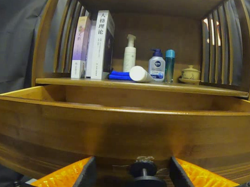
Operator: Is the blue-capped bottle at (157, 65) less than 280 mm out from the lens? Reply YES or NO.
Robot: NO
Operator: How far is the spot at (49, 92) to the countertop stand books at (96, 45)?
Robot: 218 mm
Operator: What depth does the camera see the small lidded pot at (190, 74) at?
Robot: 544 mm
